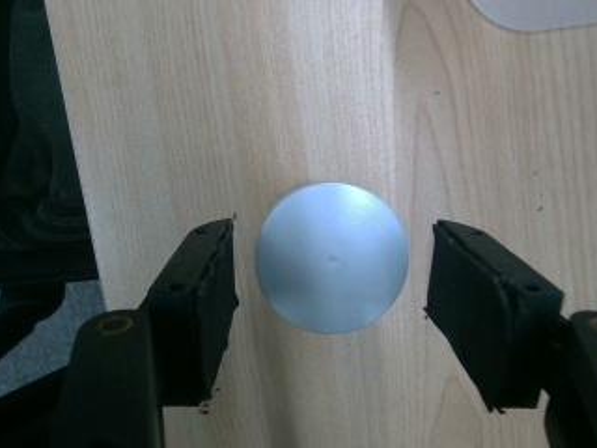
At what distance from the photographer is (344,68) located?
0.152m

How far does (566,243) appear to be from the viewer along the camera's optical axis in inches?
6.34

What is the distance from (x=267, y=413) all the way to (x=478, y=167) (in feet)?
0.426

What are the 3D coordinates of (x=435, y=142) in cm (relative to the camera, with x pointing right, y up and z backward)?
(5.3, 3.1, -15.6)

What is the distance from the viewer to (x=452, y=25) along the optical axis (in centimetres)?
15.1

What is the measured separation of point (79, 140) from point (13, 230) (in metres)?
0.170

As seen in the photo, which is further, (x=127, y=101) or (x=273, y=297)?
(x=127, y=101)

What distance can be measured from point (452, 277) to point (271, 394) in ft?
0.342

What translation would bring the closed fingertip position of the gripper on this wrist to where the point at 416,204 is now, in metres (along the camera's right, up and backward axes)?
(0.037, 0.014, -0.046)

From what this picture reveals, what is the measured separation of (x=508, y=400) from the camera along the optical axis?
7.4 cm

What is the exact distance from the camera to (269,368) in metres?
0.164

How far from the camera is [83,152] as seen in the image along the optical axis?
15.3 cm

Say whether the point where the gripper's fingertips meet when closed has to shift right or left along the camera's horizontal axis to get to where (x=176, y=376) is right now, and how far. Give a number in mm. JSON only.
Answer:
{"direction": "left", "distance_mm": 31}

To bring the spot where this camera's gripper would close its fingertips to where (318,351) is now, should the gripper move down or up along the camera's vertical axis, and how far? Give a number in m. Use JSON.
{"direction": "down", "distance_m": 0.045}

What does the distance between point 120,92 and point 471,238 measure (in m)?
0.132

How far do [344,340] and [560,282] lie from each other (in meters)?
0.091

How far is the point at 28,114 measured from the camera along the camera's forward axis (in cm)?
23.2

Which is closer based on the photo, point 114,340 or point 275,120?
point 114,340

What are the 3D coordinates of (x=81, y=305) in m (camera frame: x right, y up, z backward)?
(-0.396, -0.148, -0.736)

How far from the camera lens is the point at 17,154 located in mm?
244

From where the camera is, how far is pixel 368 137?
0.508ft

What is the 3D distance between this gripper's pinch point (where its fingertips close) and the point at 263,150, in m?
0.059

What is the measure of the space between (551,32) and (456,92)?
0.042m

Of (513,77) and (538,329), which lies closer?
(538,329)

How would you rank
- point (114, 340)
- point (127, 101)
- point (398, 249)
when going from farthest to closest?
point (127, 101) → point (398, 249) → point (114, 340)

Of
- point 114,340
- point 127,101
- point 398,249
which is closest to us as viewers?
point 114,340

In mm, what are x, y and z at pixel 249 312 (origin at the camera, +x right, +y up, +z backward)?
(-20, -35, -161)
